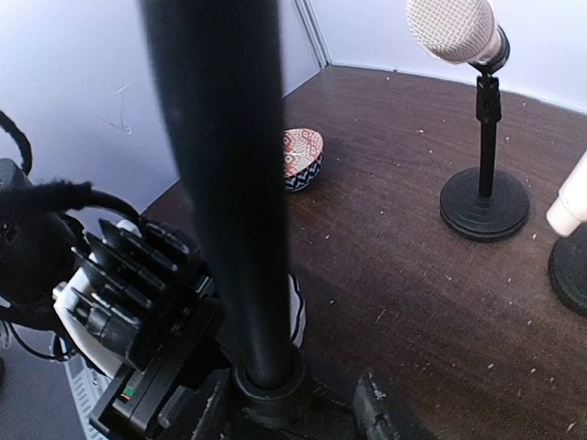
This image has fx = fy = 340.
- teleop check: sideways distance from claw to the stand seen at (484,214)? Round it. Reply in plain English.
- Should be 8 inches to the right.
- how much further does the gripper need to advance to be level with the stand seen at (484,214)
Round it. Reply in plain English.
- About 9 inches, forward only.
